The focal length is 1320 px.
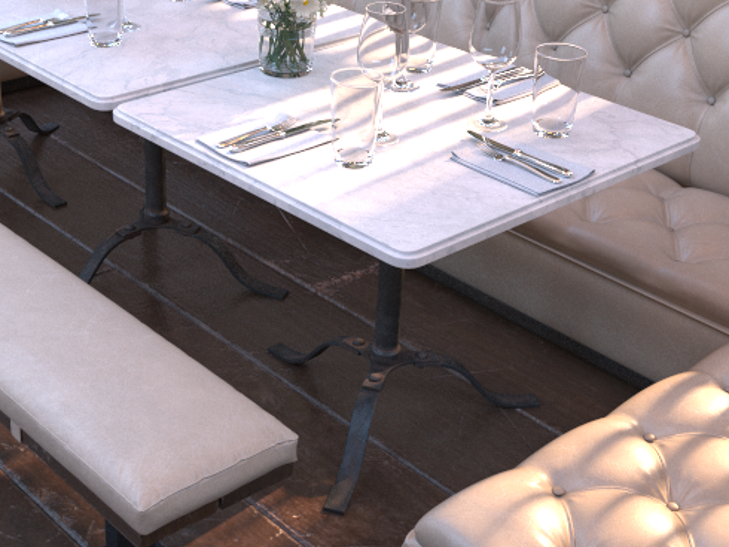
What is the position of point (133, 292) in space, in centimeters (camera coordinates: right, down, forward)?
(-57, 5, 321)

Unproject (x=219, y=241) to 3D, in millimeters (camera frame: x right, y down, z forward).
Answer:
(-359, -79, 3233)

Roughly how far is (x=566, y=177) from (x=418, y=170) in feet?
0.81

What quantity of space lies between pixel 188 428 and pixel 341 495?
581 millimetres

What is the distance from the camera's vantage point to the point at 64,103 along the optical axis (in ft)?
14.1

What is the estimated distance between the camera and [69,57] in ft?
8.88

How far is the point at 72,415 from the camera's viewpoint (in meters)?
2.05

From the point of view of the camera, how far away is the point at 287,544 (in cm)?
242

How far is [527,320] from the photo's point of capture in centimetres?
313

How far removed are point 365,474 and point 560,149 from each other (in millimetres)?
746

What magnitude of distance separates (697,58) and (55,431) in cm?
187

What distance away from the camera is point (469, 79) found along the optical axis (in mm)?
2674

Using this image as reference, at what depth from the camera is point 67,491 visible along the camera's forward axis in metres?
2.51

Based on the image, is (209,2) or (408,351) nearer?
(408,351)

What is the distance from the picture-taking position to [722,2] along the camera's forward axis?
10.3ft

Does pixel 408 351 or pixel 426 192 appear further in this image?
pixel 408 351

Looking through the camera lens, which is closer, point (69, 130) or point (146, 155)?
point (146, 155)

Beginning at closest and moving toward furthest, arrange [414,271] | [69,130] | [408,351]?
1. [408,351]
2. [414,271]
3. [69,130]

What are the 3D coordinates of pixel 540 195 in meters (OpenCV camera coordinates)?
(0.29, -0.13, 2.21)

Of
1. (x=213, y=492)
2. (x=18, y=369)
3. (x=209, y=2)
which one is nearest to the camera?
(x=213, y=492)

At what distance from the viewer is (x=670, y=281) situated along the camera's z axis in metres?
2.79

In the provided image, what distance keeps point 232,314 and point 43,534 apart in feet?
2.89

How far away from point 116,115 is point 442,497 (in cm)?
96
